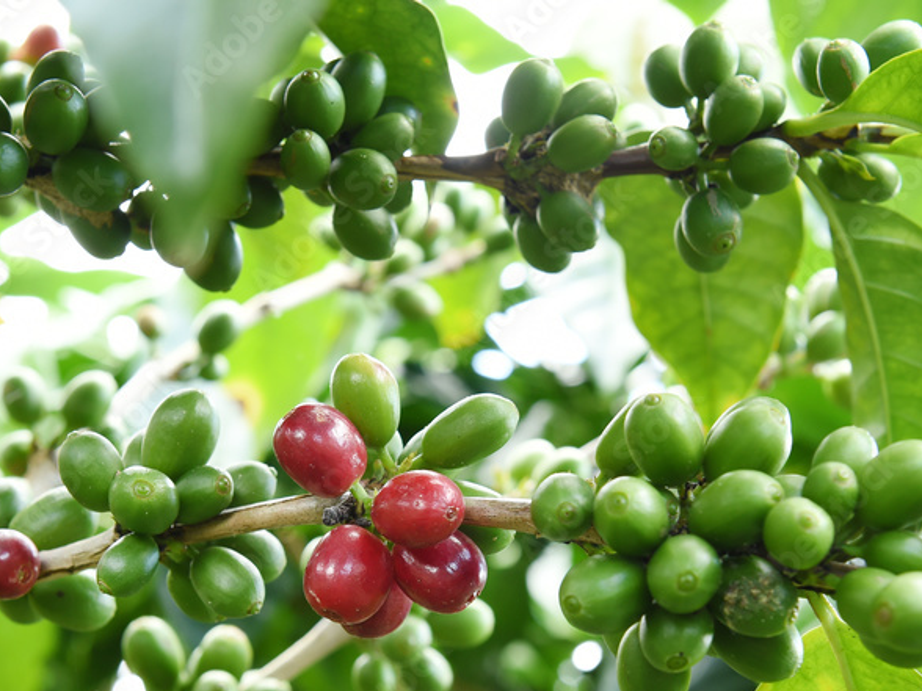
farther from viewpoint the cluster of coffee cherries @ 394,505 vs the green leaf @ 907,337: the green leaf
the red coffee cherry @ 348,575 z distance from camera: 259 millimetres
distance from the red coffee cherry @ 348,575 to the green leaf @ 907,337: 135 millimetres
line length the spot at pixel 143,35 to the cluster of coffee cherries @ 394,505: 89 millimetres
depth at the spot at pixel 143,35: 189 millimetres
